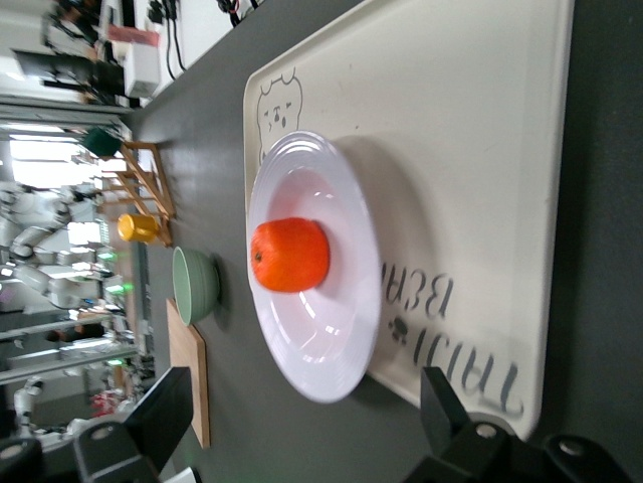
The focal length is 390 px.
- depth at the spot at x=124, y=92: 116.9 centimetres
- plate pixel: x=337, y=327
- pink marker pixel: can't see any pink marker
